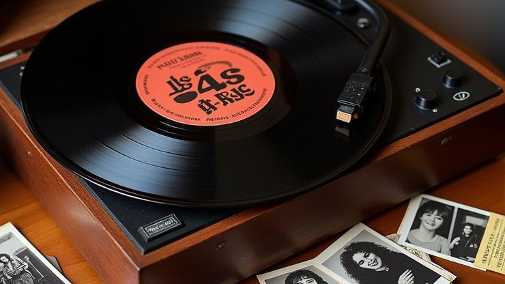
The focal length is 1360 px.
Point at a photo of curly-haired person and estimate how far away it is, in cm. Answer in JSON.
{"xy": [384, 272], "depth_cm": 105.1}
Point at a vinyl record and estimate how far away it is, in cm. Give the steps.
Position in the image: (200, 96)
Endpoints: (22, 88), (387, 102)
Apparent span = √((387 - 22)² + (102 - 88)²) = 365 px
Physical span ≈ 29.4 cm
Distance = focal length × physical span / apparent span = 1360 × 29.4 / 365 = 109.5 cm
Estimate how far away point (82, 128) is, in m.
1.051
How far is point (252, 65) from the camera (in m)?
1.136
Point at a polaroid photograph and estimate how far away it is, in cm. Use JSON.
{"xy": [12, 282], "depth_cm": 104.6}
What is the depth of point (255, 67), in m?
1.133
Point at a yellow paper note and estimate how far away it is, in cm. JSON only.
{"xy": [501, 244], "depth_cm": 107.6}
